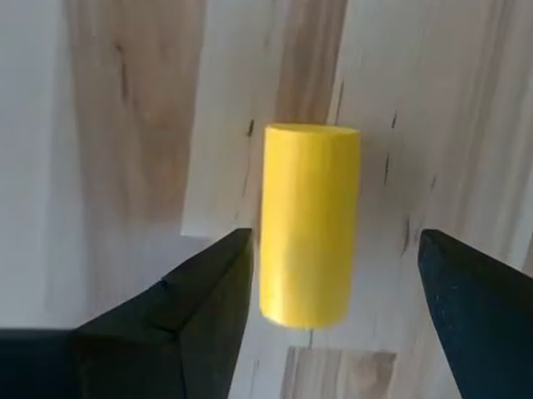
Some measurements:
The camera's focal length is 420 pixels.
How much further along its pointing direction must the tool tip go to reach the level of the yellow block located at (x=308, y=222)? Approximately 0.5 in.
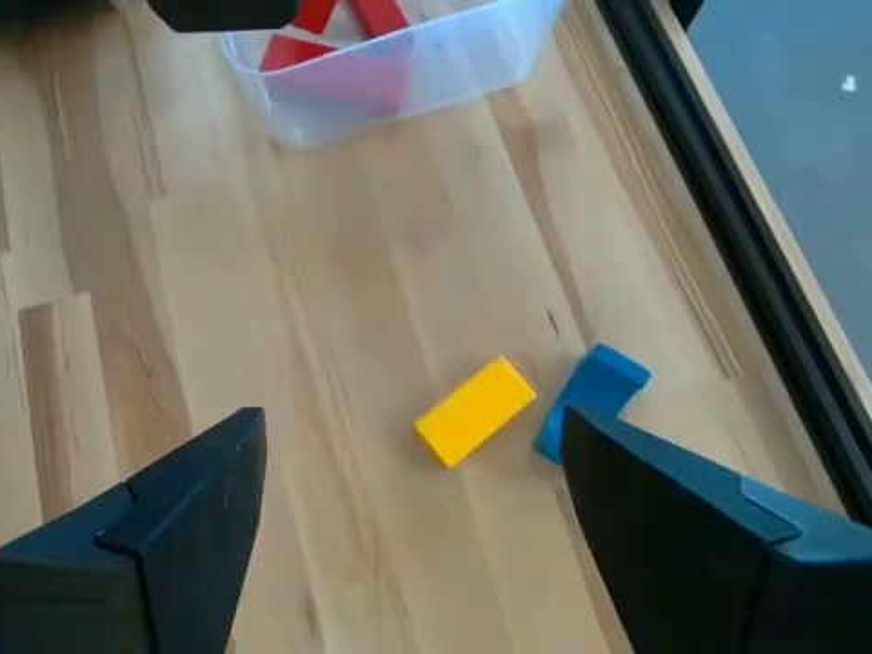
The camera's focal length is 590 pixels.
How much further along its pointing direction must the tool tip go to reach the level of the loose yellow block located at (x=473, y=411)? Approximately 7.1 in.
